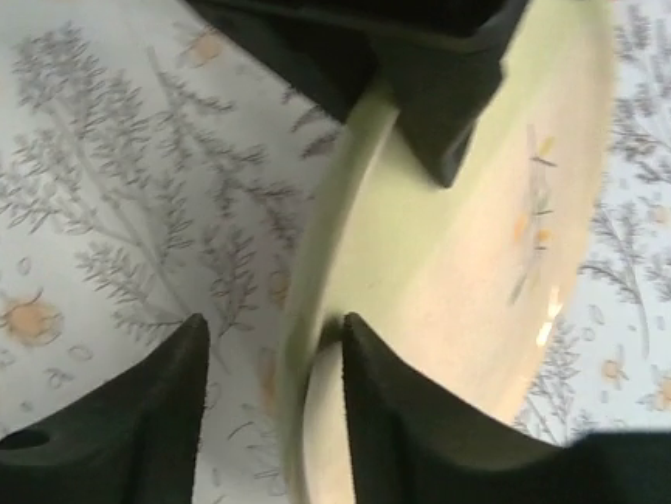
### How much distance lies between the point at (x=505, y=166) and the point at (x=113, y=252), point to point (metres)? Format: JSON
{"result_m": 0.148}

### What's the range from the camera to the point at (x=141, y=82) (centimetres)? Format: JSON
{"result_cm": 24.3}

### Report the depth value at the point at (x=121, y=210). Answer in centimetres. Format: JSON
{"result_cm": 23.7}

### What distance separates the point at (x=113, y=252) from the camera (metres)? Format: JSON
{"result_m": 0.235}

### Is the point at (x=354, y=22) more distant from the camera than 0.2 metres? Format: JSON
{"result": false}

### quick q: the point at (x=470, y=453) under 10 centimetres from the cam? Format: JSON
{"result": true}

